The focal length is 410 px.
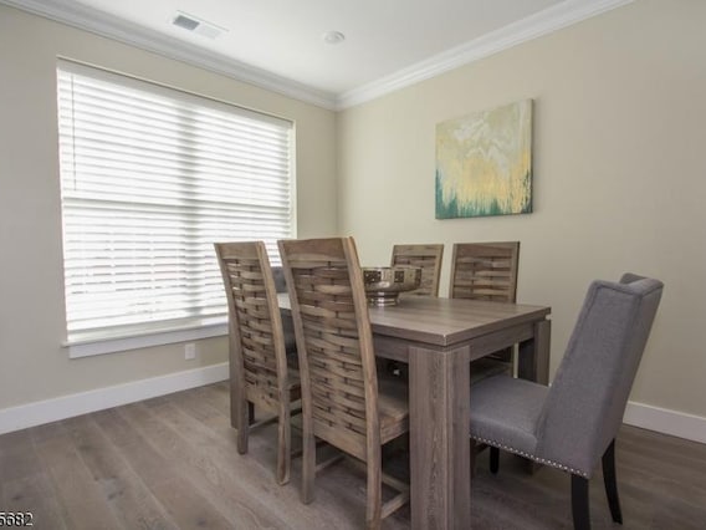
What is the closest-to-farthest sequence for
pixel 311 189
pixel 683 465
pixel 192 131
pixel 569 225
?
pixel 683 465, pixel 569 225, pixel 192 131, pixel 311 189

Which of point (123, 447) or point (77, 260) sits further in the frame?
point (77, 260)

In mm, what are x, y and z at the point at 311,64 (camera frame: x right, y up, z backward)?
(-347, 1685, -3442)

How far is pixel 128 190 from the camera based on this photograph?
2.96 metres

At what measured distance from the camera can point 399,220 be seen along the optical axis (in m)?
3.71

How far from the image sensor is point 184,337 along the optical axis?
3204 millimetres

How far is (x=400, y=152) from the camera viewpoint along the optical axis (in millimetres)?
3671

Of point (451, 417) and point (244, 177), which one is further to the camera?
point (244, 177)

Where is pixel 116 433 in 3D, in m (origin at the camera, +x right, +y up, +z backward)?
(-1.38, -0.98, -2.42)

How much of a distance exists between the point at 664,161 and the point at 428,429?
207 centimetres

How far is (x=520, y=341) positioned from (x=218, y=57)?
3.08 metres

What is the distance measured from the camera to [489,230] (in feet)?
9.99

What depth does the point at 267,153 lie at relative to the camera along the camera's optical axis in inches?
149

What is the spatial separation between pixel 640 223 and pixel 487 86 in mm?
1442

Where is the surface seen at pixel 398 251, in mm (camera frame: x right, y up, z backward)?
(337, 97, -3013)

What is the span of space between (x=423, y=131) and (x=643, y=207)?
5.81 ft

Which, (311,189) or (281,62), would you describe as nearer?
(281,62)

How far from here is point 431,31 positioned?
2893 millimetres

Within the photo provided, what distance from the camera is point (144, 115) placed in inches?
119

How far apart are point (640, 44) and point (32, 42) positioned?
3593mm

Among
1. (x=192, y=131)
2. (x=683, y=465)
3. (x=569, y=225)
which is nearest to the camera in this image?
(x=683, y=465)

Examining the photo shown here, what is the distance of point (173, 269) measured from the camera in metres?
3.19

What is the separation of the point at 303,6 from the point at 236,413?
2.52m
